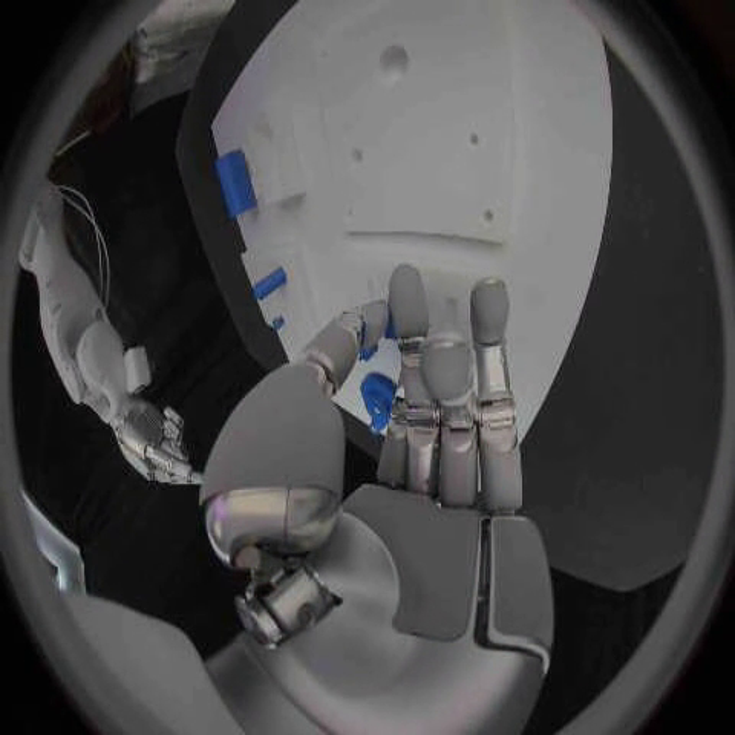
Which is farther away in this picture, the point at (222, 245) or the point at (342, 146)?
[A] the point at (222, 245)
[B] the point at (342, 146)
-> A
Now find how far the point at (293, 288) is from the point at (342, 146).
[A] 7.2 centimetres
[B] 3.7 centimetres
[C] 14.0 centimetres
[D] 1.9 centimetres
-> C
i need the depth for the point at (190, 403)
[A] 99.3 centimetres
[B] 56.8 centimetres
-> A
